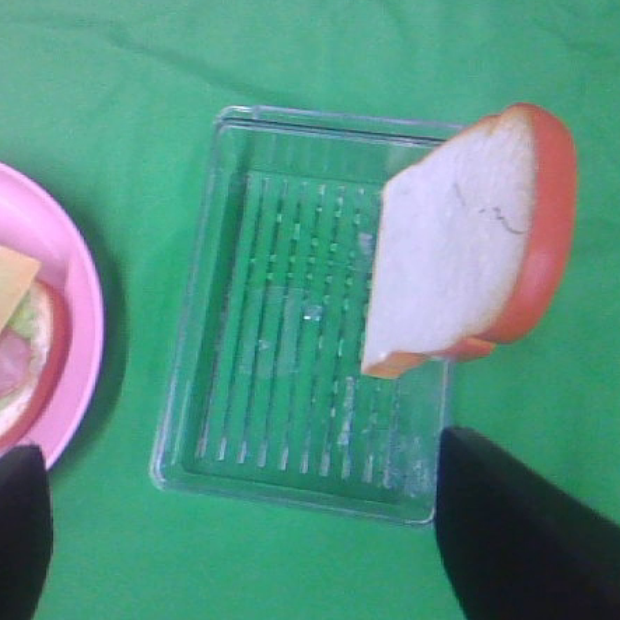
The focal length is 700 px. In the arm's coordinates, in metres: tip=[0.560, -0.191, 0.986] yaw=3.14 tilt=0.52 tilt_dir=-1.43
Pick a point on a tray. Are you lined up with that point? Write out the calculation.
Tray: at (275, 419)
Spot straight below the gripper: (261, 434)
Error right in the image ≈ 0.008 m
Error up in the image ≈ 0.008 m
Image right, in the arm's axes = (cos(yaw), sin(yaw)) = (cos(3.14), sin(3.14)) = (-1.000, 0.002)
Image up, in the arm's axes = (-sin(yaw), cos(yaw)) = (-0.002, -1.000)
Move = error right · image right + error up · image up = 0.008 · (-1.000, 0.002) + 0.008 · (-0.002, -1.000) = (-0.008, -0.008) m
Target = tip + move = (0.560, -0.191) + (-0.008, -0.008) = (0.552, -0.199) m
Length of the move = √((-0.008)² + (-0.008)²) = 0.011 m
Lined up (within 0.02 m)? 0.011 < 0.02, so yes
